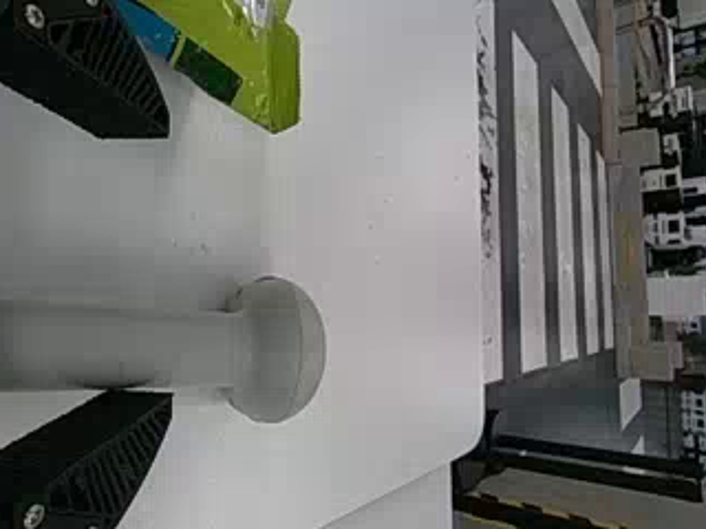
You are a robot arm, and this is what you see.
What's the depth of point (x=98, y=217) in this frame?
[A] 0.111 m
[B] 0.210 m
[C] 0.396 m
B
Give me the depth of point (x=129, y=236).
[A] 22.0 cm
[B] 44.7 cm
A
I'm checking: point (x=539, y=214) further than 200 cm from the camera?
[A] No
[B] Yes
B
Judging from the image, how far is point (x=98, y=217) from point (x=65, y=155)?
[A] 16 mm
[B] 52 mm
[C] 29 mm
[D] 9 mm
C
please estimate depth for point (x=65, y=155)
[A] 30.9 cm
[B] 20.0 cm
B
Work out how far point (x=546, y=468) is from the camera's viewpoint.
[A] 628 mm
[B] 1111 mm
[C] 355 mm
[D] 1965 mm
D
